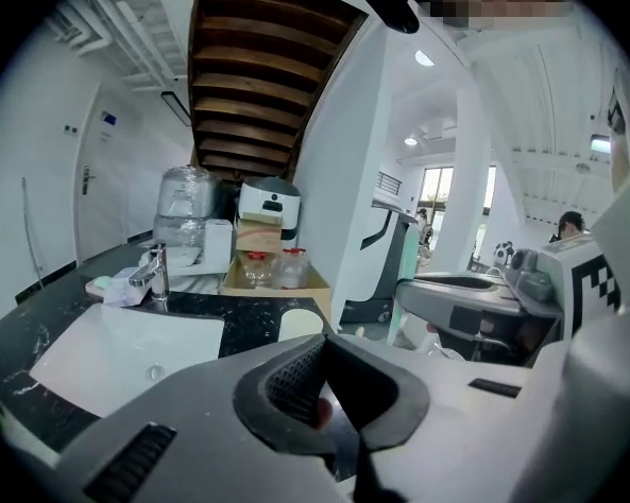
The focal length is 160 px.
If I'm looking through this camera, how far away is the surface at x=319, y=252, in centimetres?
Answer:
roughly 116.7 cm
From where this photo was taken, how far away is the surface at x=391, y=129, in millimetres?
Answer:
roughly 5548 mm
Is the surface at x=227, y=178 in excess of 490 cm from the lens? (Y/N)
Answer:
N
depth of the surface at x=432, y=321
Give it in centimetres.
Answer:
roughly 10.4 cm
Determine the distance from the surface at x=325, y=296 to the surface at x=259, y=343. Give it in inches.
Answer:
roughly 23.1 in
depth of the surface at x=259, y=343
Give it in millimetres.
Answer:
roughly 337 mm
